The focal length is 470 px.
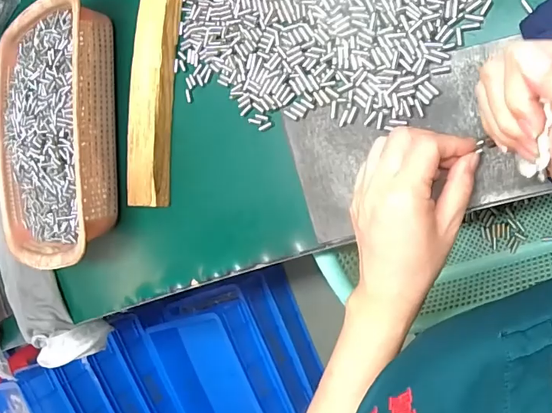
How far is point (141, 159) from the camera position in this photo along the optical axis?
0.446 m

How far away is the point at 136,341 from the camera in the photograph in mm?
1216

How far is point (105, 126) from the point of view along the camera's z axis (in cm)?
47.0

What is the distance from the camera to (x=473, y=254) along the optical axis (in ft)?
1.460

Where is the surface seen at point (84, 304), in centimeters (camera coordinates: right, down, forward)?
(-26.6, 11.7, 59.4)

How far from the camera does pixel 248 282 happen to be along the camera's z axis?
1185mm

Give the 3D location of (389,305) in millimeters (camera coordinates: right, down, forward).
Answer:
(73, 64, 293)

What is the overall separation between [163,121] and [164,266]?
0.146 meters

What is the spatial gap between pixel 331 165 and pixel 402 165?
87 mm

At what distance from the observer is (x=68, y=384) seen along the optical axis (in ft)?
3.264

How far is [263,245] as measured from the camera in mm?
411

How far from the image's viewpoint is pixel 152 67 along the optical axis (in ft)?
1.389

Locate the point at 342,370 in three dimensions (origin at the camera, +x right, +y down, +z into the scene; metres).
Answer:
(0.046, 0.120, 0.327)

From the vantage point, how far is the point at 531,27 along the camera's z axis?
0.857ft

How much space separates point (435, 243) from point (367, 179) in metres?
0.062
